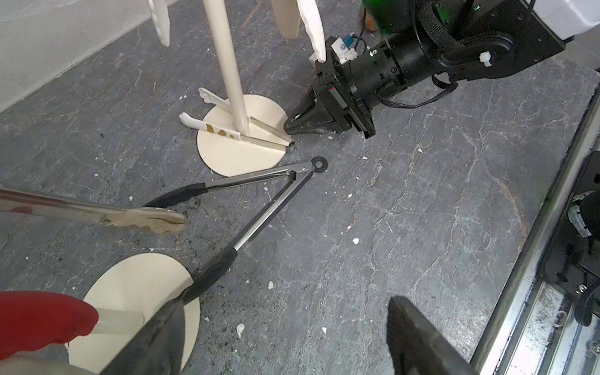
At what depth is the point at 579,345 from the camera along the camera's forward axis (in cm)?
33.4

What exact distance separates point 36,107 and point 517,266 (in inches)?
28.47

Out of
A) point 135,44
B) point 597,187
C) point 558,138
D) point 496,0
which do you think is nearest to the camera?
point 496,0

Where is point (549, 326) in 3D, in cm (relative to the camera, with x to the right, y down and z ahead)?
(25.7, 13.2, 34.2)

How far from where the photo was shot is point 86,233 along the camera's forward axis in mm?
376

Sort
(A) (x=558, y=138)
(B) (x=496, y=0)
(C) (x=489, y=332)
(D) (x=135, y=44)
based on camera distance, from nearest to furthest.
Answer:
(B) (x=496, y=0), (C) (x=489, y=332), (A) (x=558, y=138), (D) (x=135, y=44)

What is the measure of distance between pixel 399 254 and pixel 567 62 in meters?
0.439

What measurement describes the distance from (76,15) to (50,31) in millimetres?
51

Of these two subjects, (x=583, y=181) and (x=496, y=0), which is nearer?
(x=496, y=0)

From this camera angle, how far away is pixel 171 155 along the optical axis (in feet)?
1.388

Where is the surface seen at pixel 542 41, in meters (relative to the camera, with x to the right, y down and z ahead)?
(0.185, -0.106, 0.226)

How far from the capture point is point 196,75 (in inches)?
19.19

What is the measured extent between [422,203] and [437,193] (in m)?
0.026

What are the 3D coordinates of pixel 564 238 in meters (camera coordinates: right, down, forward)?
(0.304, 0.052, 0.369)

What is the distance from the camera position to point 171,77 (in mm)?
485

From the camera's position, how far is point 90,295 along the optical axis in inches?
13.47

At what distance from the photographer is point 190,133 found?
1.439ft

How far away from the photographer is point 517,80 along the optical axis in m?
0.481

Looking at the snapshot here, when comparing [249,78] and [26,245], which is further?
[249,78]

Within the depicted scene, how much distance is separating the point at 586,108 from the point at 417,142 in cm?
27.2

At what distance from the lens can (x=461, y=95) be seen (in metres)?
0.469

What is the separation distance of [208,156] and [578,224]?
1.513ft

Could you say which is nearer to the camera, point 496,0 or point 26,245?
point 496,0
